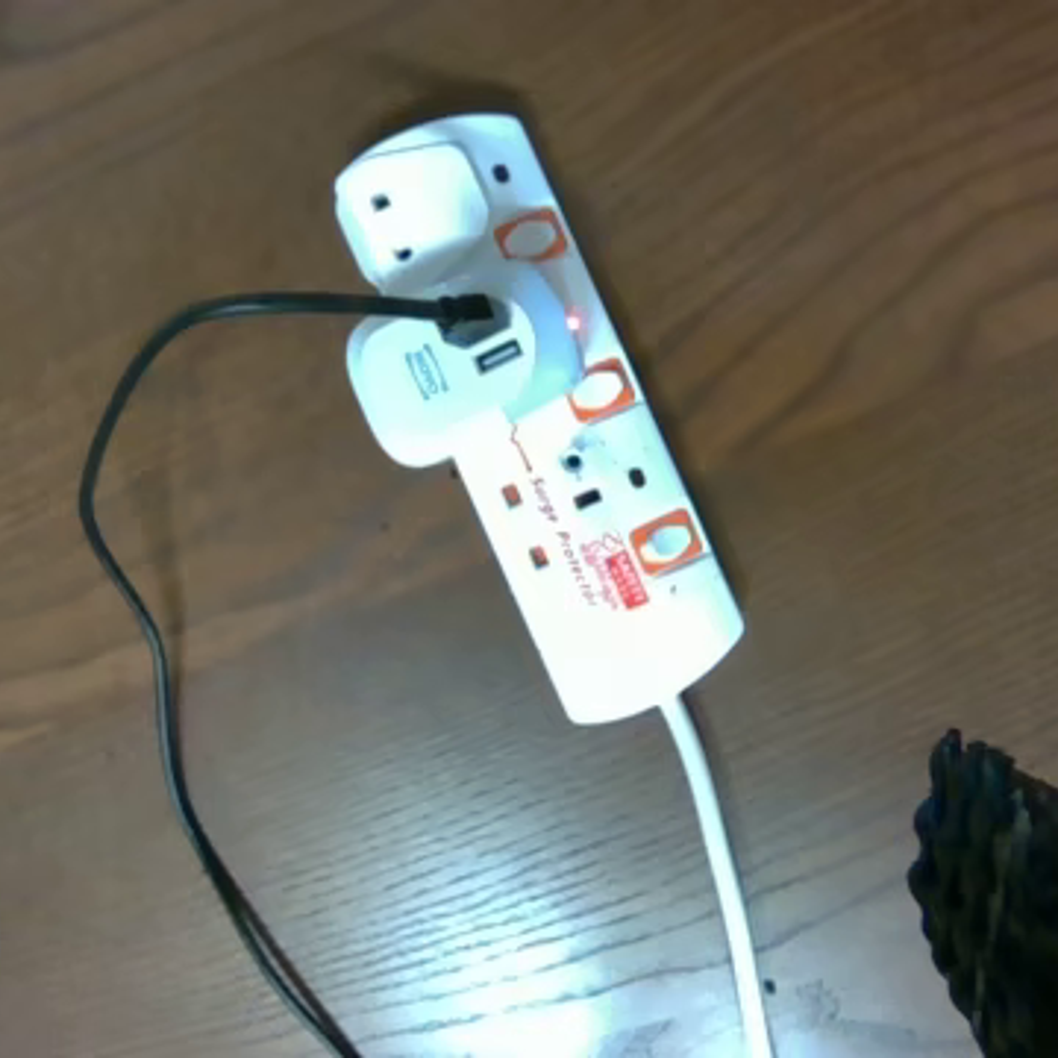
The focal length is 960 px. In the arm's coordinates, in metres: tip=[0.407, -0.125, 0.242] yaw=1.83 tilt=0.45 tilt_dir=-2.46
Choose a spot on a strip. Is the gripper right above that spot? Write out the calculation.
Strip: pixel (615, 559)
Spot straight below the gripper: (549, 616)
Error right in the image ~ 0.022 m
Error up in the image ~ 0.019 m
Image right, in the arm's axes = (cos(yaw), sin(yaw)) = (cos(1.83), sin(1.83)) = (-0.256, 0.967)
Image up, in the arm's axes = (-sin(yaw), cos(yaw)) = (-0.967, -0.256)
Move = error right * image right + error up * image up = 0.022 * (-0.256, 0.967) + 0.019 * (-0.967, -0.256) = (-0.024, 0.016) m
Target = tip + move = (0.407, -0.125) + (-0.024, 0.016) = (0.383, -0.109) m
Length of the move = sqrt((-0.024)**2 + 0.016**2) = 0.029 m
Lined up (within 0.02 m)? 0.029 >= 0.02, so no
